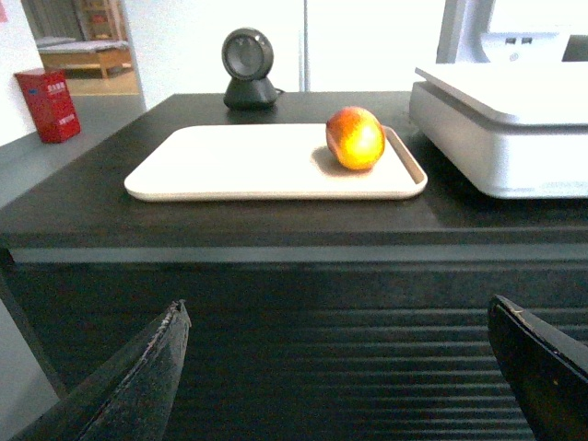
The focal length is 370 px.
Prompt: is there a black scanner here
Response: Yes.

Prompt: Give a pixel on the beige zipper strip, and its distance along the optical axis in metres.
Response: I can't see the beige zipper strip here.

